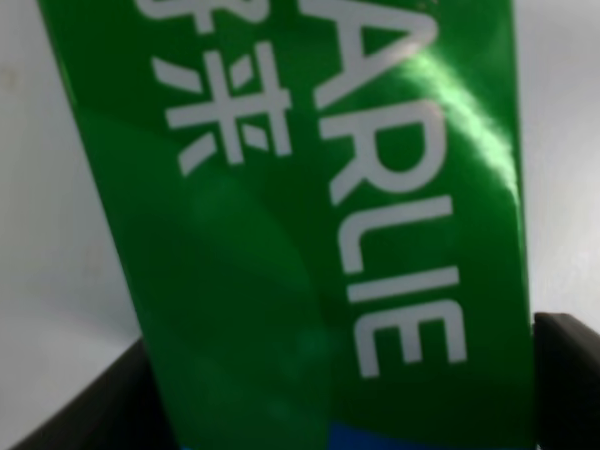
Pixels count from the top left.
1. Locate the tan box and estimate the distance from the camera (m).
I can't spot any tan box.
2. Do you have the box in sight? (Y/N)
Y.
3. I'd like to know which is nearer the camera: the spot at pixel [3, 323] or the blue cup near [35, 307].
There isn't a blue cup in this view.
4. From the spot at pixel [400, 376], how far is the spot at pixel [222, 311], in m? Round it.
0.03 metres.
